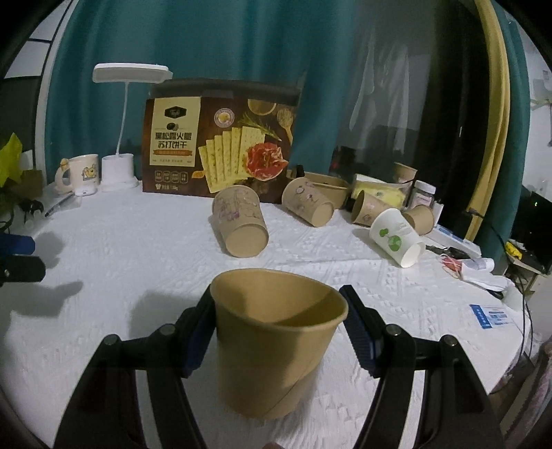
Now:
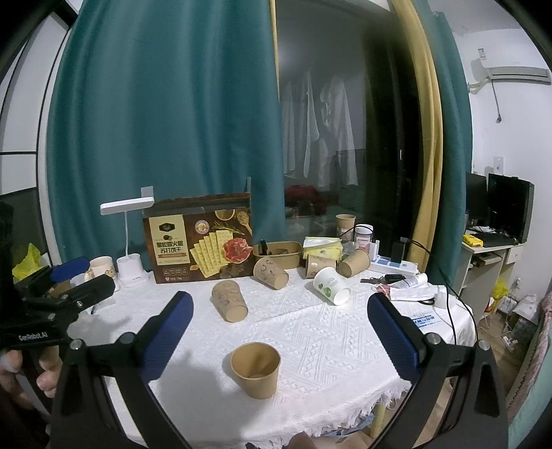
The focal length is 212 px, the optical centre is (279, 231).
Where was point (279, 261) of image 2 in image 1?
[320, 190]
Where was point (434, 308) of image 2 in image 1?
[503, 304]
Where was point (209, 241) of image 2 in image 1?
[229, 139]
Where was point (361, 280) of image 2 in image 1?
[423, 246]
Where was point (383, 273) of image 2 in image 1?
[445, 245]
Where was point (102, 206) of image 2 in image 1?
[97, 66]
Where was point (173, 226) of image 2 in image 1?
[183, 112]
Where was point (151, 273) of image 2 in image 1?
[141, 181]
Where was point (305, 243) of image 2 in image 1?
[358, 178]
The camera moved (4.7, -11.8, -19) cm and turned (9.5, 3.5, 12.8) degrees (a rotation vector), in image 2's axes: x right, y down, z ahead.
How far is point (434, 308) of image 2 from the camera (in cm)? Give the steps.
Same point in image 1: (503, 304)
Lens distortion: too large to triangulate
Estimated depth ~ 40.4 cm
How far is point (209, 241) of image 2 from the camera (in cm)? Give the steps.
Same point in image 1: (229, 139)
Lens distortion: too large to triangulate
Estimated depth ~ 59.7 cm
